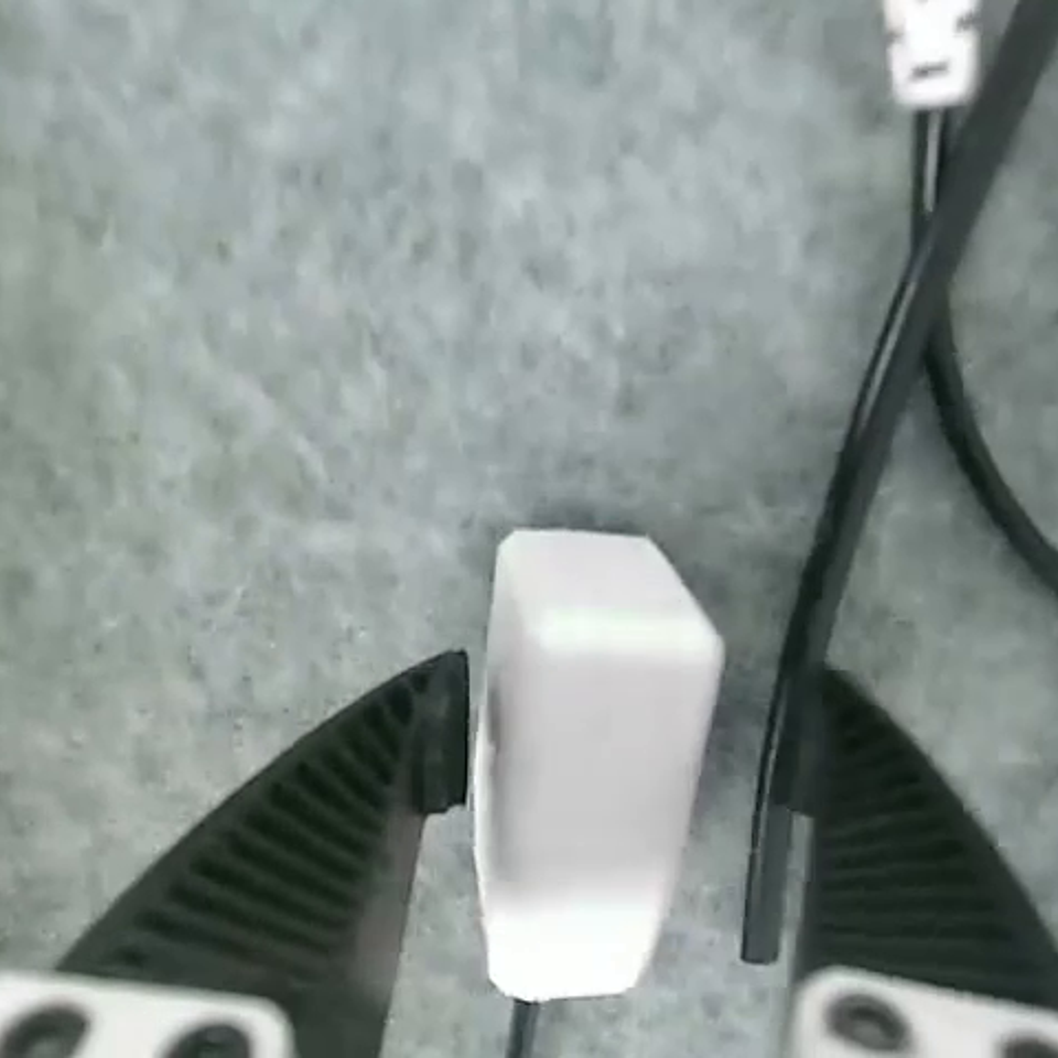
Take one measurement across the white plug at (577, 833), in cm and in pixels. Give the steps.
Real span: about 6.2 cm
Edges: (554, 999), (620, 534)
Apparent span = sqrt((620 - 554)^2 + (999 - 534)^2) = 470 px
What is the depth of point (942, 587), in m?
0.137
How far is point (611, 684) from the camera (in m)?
0.111
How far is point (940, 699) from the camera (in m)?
0.142
